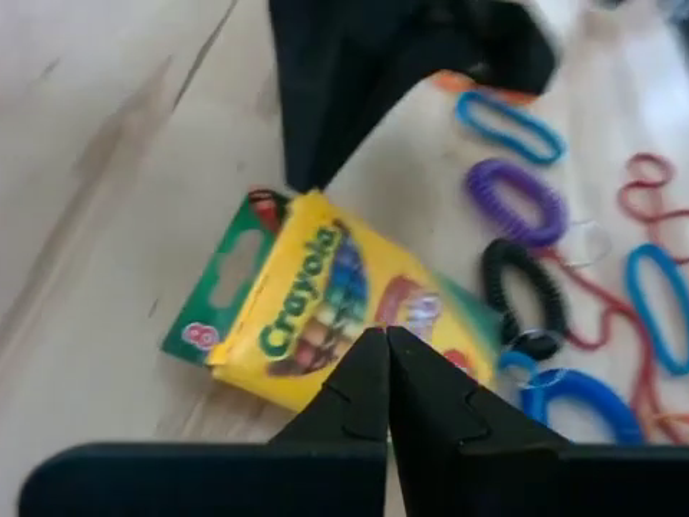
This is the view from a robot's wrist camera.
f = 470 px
nearer the camera? point <635, 333> or point <438, 295>
Answer:
Checking point <635, 333> against point <438, 295>, the one with less depth is point <438, 295>.
Estimate the true distance between point <194, 412> and point <184, 160>. Use millimetres.
Answer:
Taking depth into account, point <194, 412> and point <184, 160> are 108 mm apart.
Estimate depth: point <572, 247>. Use millimetres.
Answer:
In this image, the depth of point <572, 247> is roughly 244 mm.
For this image, determine the depth of point <467, 395>. Use millimetres.
Answer:
The camera's distance to point <467, 395> comes out to 71 mm.
What distance separates point <184, 160> from the camera? Use millimetres.
Answer:
From the look of it, point <184, 160> is 202 mm from the camera.
More than 300 mm between the camera and point <7, 379>?
Answer:
nope
